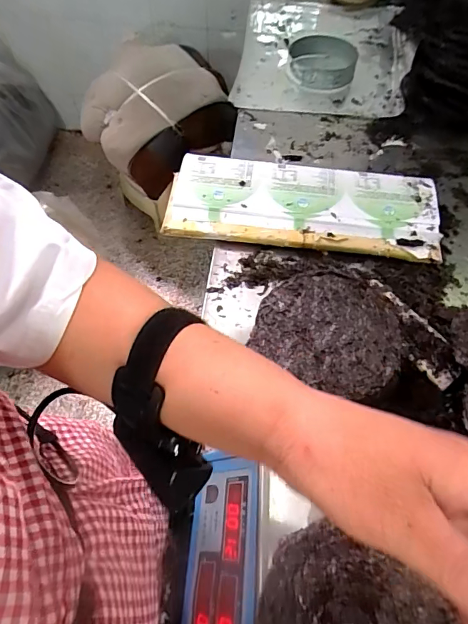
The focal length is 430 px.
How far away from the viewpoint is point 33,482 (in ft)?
0.822

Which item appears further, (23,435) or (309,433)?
(23,435)

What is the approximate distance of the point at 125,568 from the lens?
1.081ft

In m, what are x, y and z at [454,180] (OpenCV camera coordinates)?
(0.460, -0.274, 0.901)

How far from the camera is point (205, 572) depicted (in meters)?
0.438

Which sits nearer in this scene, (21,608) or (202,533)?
(21,608)

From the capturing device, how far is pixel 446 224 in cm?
84.2

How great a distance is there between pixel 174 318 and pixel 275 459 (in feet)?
0.301

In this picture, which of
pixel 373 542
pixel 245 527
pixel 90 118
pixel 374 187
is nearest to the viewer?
pixel 373 542

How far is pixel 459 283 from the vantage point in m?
0.771

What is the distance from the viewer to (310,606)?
35.3 cm

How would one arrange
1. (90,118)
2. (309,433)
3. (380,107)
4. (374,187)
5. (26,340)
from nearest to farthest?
(309,433) < (26,340) < (374,187) < (380,107) < (90,118)

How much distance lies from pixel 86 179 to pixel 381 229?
1.727 m

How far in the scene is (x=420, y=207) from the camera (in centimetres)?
80.8

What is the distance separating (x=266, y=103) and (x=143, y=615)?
109.5cm

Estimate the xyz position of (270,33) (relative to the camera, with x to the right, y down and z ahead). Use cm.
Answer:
(11.4, -87.9, 136.9)

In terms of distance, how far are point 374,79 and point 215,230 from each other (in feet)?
2.143

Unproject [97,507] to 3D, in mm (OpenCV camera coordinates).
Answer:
(-108, 155, 343)

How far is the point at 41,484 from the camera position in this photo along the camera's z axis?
0.253m

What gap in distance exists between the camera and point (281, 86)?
1.168m

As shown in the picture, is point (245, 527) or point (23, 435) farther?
point (245, 527)

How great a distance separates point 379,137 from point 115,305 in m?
0.931

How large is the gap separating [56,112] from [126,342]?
8.073 ft
